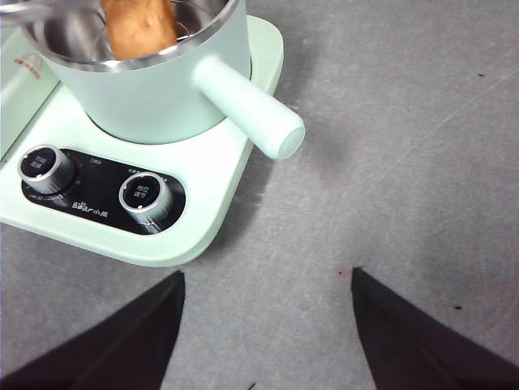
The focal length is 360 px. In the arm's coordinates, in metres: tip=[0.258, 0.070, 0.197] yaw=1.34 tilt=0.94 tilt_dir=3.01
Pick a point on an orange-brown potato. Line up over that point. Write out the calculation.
Orange-brown potato: pixel (139, 24)
Where the gripper would land: (294, 361)
Error right in the picture ≈ -0.095 m
Error up in the picture ≈ 0.200 m
Picture right, in the arm's axes = (cos(yaw), sin(yaw)) = (cos(1.34), sin(1.34)) = (0.229, 0.973)
Picture up, in the arm's axes = (-sin(yaw), cos(yaw)) = (-0.973, 0.229)
Move = error right × picture right + error up × picture up = -0.095 × (0.229, 0.973) + 0.200 × (-0.973, 0.229) = (-0.216, -0.047) m
Target = tip + move = (0.258, 0.070) + (-0.216, -0.047) = (0.042, 0.023) m
Distance to move = √((-0.216)² + (-0.047)²) = 0.221 m
Lined up already (within 0.02 m)? 0.221 ≥ 0.02, so no
